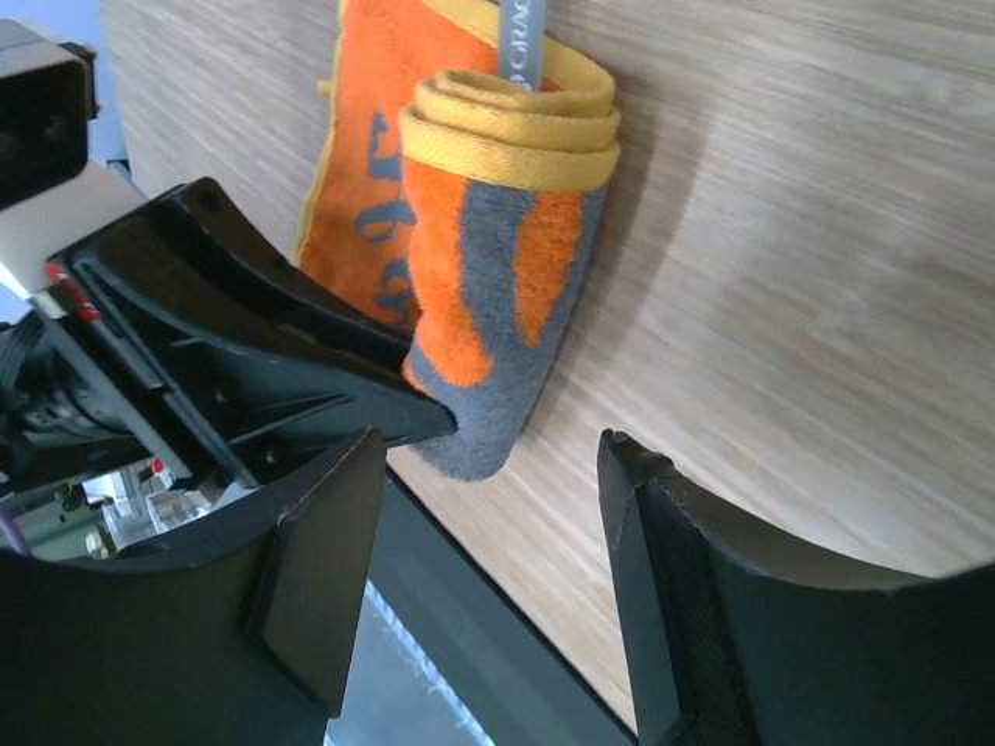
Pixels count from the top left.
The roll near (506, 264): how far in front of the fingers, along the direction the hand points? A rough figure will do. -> 4 cm
